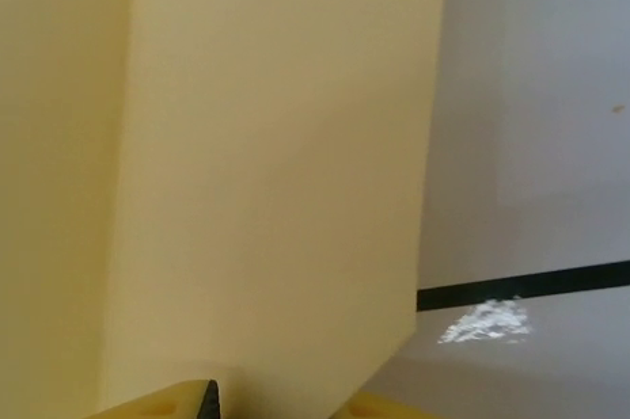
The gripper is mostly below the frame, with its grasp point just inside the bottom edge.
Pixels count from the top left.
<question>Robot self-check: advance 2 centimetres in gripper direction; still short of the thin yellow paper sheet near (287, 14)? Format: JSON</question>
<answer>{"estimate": true}</answer>
